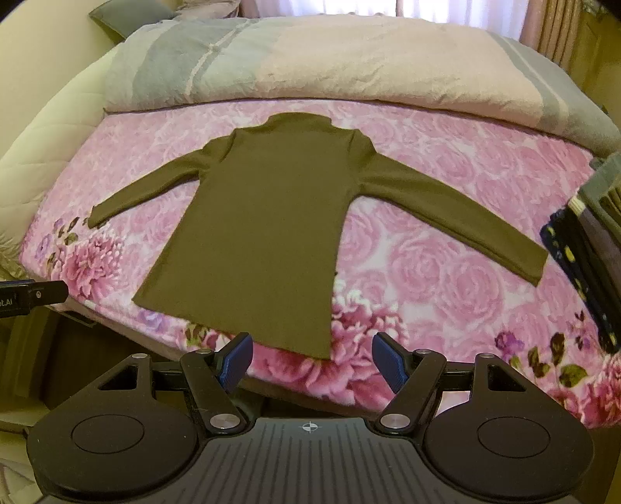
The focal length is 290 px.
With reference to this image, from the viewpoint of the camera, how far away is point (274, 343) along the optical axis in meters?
0.44

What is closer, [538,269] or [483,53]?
[538,269]

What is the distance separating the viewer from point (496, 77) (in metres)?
0.57

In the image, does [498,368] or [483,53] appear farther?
[483,53]

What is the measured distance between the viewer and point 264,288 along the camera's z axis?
0.48 m

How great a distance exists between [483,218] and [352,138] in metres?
0.33

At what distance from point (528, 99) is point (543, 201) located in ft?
1.06

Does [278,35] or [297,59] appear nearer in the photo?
[297,59]

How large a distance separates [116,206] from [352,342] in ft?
2.27

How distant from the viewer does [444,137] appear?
2.021 feet

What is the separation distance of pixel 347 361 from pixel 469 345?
197 mm

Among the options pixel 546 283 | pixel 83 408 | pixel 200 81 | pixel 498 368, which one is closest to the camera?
pixel 83 408

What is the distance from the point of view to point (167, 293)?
504mm

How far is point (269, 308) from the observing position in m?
0.47

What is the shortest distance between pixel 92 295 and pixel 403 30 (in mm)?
1294

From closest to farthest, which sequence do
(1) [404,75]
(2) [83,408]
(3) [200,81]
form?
(2) [83,408] < (1) [404,75] < (3) [200,81]

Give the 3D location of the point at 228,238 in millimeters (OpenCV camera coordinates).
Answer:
(-158, -59, 543)

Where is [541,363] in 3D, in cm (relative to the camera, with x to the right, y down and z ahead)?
(38.8, 15.9, 35.6)

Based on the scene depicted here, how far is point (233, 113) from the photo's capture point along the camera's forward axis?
0.77m

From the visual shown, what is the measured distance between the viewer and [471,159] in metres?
0.57

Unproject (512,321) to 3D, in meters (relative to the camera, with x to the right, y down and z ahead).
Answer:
(0.340, 0.089, 0.399)

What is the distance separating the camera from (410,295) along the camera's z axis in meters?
0.45

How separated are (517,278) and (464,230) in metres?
0.14
